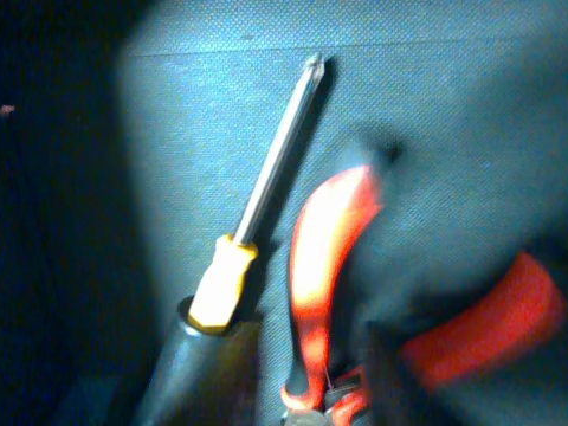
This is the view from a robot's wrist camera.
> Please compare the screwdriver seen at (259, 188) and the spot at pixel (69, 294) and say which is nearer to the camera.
The screwdriver seen at (259, 188)
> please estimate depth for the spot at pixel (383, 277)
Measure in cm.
Around 11.3 cm
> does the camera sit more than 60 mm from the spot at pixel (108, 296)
Yes
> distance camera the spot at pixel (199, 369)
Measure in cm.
Around 10.5 cm
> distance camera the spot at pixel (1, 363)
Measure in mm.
Around 110 mm
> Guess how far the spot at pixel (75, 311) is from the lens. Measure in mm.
Around 129 mm
